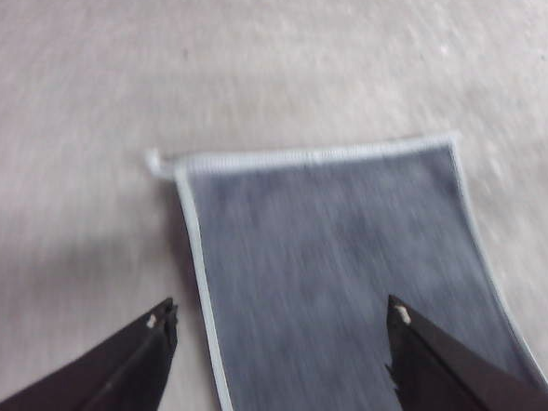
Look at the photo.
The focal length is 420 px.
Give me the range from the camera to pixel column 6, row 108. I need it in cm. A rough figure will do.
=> 21 centimetres
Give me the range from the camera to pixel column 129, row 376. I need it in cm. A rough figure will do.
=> 9 centimetres
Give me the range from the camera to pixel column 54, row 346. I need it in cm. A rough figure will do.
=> 18 centimetres
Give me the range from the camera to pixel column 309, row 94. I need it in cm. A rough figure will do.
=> 31 centimetres
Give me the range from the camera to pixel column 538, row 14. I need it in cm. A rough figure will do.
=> 56 centimetres
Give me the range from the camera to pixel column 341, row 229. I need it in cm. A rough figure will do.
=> 28 centimetres
